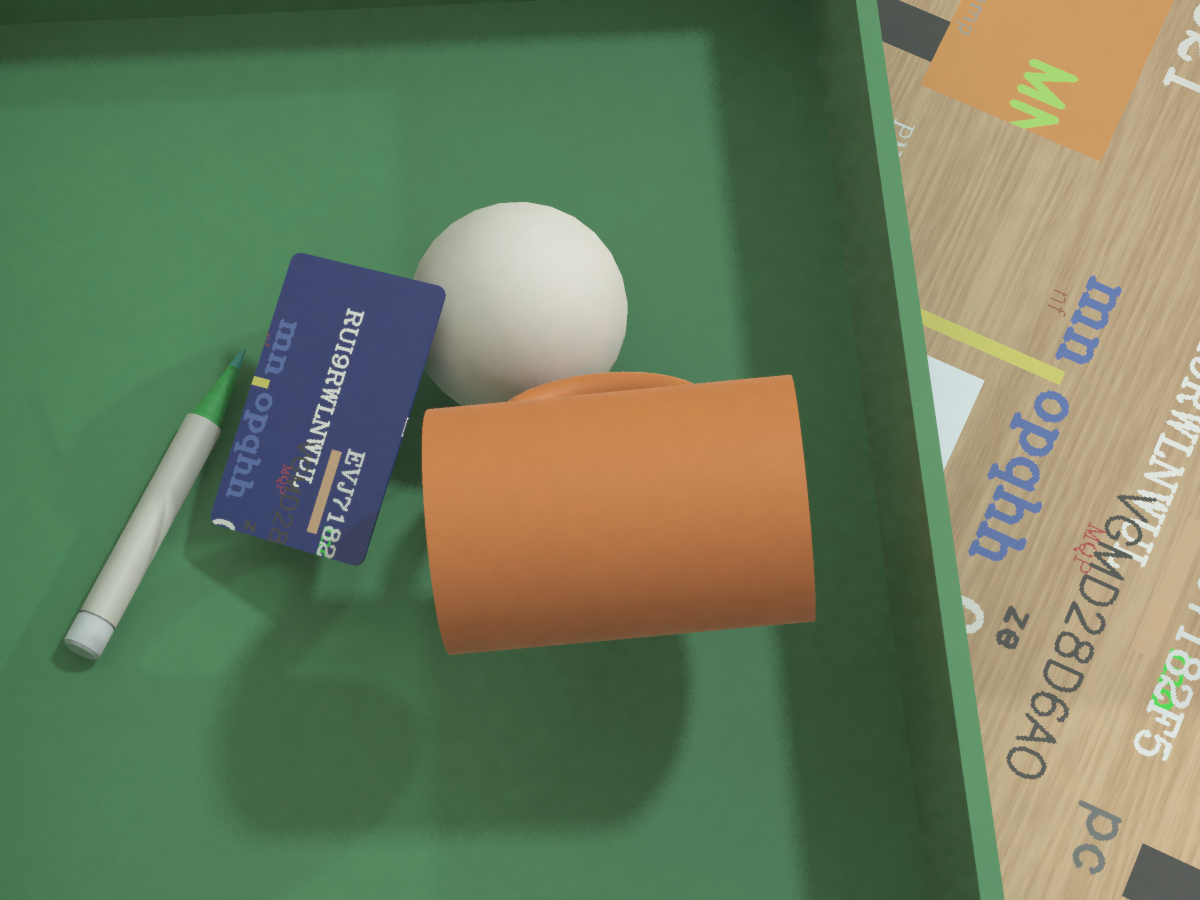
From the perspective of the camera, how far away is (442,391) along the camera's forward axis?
0.784 m

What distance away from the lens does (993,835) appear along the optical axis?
66.4 cm

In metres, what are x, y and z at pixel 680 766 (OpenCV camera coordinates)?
(0.024, 0.094, 0.741)

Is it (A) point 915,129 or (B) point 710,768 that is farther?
(A) point 915,129

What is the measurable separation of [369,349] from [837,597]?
0.162 m

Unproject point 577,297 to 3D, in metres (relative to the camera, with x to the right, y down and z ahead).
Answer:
(-0.007, -0.045, 0.732)

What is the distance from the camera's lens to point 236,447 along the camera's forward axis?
0.748 metres

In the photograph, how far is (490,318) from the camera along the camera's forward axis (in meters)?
0.727

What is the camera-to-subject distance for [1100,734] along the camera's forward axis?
2.474ft

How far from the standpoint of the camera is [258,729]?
29.14 inches

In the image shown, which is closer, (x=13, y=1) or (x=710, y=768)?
(x=710, y=768)

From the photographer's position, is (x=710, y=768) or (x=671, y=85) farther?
(x=671, y=85)

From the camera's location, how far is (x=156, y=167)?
2.658ft

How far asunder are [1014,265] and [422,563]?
8.59 inches

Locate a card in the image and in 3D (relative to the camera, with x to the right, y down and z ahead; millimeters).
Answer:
[328,407], at (-81, -13, 740)

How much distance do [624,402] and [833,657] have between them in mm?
134

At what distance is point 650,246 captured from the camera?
80.7 cm

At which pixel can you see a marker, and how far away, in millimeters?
[151, 520], 751 millimeters
